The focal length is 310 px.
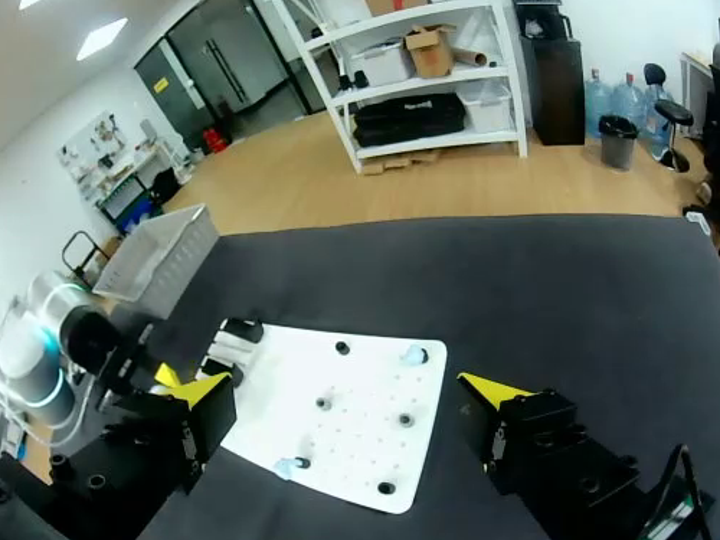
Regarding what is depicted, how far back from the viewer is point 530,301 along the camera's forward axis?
266 mm

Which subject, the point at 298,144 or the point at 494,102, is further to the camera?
the point at 298,144

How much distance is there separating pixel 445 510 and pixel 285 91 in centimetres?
418.2

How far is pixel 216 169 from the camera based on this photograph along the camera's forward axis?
3.588 metres

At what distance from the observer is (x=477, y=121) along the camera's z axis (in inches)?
63.86

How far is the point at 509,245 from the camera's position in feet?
1.049

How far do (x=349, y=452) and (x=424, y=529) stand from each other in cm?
9.6

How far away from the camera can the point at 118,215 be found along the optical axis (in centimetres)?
287.9

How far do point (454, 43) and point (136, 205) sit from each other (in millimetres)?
3710

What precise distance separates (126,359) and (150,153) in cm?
443.9

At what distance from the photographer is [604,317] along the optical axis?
22.0 cm

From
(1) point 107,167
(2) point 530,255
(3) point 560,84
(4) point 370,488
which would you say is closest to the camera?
(4) point 370,488

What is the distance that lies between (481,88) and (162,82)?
4336mm

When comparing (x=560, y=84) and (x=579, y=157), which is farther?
(x=579, y=157)

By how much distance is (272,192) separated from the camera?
2375 mm

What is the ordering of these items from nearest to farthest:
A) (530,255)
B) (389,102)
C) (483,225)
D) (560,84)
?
(530,255), (483,225), (560,84), (389,102)

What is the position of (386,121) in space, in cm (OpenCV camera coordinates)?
(17.5, -97.0, 182.6)

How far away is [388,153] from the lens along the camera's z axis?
1.951 meters

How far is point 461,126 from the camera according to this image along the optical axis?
5.577ft

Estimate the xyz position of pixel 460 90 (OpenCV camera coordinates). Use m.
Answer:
(0.648, -1.164, 1.648)

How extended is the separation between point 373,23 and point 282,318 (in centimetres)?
165.0

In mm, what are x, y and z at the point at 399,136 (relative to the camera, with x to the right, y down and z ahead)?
(262, -883, 1866)
